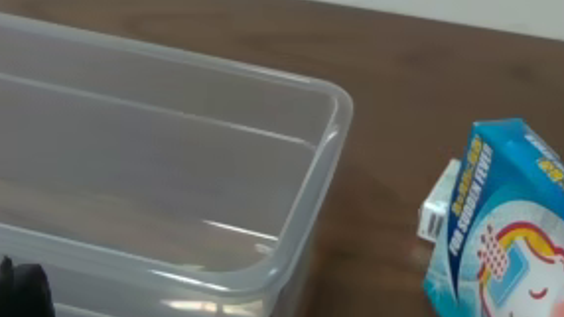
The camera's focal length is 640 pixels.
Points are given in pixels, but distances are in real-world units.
**How far is the spot at (446, 290) away from the spot at (421, 221)? Reply in plain English.**
A straight line from the spot at (446, 290) to the spot at (421, 221) would be 2.0 inches long.

**What's the depth of the spot at (495, 182) in this frame? Reply in plain English.**
The depth of the spot at (495, 182) is 10.0 inches.

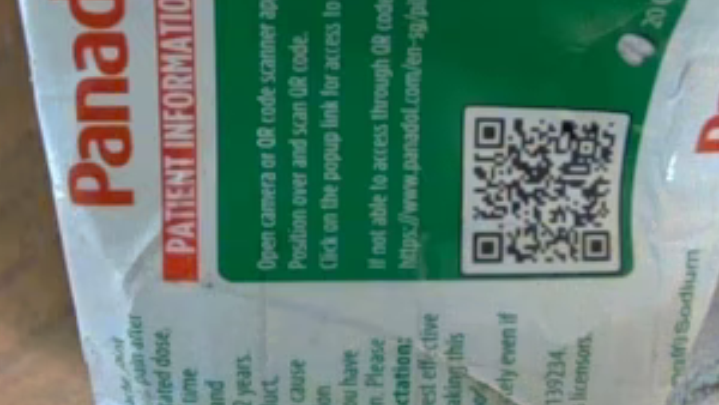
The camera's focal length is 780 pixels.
**How far is the spot at (547, 56) away from the spot at (631, 252)? Reply in plain English.**
A straight line from the spot at (547, 56) to the spot at (631, 252) would be 0.7 inches long.

**What's the depth of the spot at (631, 252) in this frame? Reply in plain English.**
The depth of the spot at (631, 252) is 2.5 inches.

